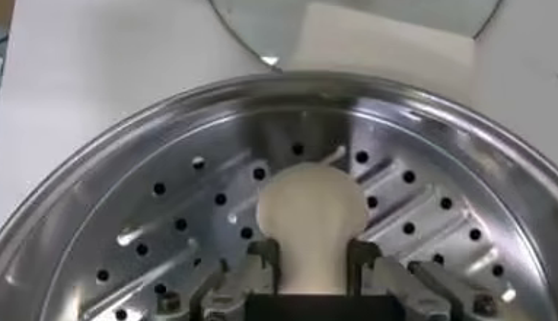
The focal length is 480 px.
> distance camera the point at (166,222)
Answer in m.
0.260 metres.
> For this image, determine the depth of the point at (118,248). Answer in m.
0.260 metres.
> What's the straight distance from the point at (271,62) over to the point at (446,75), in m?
0.217 metres.
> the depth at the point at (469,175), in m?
0.256 metres.
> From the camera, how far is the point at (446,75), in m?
0.211 metres.
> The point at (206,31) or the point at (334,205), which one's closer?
The point at (334,205).
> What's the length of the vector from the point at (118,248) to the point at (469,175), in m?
0.191 metres.
